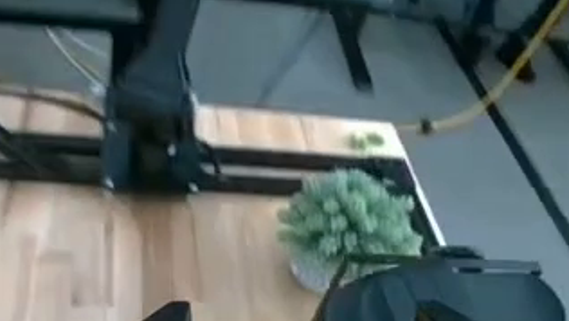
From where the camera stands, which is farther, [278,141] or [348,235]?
[278,141]

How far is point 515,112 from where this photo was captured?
293.3 cm

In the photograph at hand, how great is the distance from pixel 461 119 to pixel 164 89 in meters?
2.296

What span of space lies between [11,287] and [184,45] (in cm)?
32.2

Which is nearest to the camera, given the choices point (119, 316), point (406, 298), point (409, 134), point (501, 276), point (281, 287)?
point (406, 298)

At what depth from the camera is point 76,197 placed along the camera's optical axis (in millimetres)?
711

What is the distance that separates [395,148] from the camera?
3.131ft

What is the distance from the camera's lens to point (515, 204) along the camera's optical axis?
7.884 ft

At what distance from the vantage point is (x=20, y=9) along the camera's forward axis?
872 millimetres

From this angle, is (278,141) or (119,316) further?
(278,141)

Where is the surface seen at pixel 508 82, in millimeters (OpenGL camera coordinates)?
(1132, 387, -3096)

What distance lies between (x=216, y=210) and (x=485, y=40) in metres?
2.833

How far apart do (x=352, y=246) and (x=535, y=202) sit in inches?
81.23

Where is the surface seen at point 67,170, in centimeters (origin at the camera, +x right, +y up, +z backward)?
(-26.9, -1.3, -71.6)

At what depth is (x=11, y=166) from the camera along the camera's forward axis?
27.64 inches

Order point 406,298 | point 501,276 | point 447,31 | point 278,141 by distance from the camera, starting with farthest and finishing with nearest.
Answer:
1. point 447,31
2. point 278,141
3. point 501,276
4. point 406,298

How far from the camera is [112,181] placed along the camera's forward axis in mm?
726

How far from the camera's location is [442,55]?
3.195m

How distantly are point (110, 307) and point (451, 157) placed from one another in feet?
6.927

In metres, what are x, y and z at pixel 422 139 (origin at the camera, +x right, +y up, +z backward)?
(0.585, 0.081, -2.568)

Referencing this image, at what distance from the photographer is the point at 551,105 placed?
3.087 m

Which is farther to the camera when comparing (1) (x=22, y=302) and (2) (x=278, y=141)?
(2) (x=278, y=141)

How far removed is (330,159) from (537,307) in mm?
397
